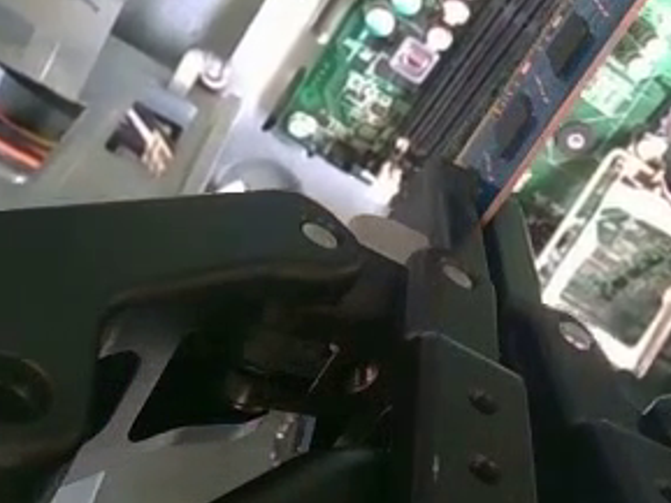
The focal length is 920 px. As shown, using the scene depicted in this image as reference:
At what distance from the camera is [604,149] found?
0.28 metres

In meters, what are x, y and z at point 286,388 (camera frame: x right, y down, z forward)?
(-0.006, 0.016, 0.111)

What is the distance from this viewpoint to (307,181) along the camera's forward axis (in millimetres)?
307

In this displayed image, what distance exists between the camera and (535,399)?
0.360 feet

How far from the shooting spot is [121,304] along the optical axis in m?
0.09

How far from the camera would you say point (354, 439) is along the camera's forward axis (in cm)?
10.5

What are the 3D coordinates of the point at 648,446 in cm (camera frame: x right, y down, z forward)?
(3.3, 2.1, 9.4)

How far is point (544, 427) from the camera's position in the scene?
105mm

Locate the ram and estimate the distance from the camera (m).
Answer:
(574, 40), 0.143 m

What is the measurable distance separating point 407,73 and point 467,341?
0.17 metres

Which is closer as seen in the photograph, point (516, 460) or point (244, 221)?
point (516, 460)

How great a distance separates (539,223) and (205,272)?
214mm

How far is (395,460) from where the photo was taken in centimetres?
8.3

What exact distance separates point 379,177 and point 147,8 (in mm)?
88

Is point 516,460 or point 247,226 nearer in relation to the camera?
point 516,460

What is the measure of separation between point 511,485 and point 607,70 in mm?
212

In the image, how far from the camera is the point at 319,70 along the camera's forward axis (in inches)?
10.87

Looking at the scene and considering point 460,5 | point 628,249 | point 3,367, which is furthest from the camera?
point 628,249
